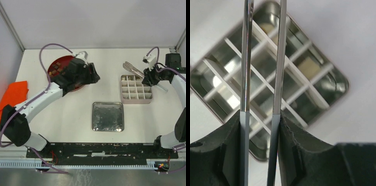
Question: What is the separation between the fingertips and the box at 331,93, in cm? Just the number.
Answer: 18.0

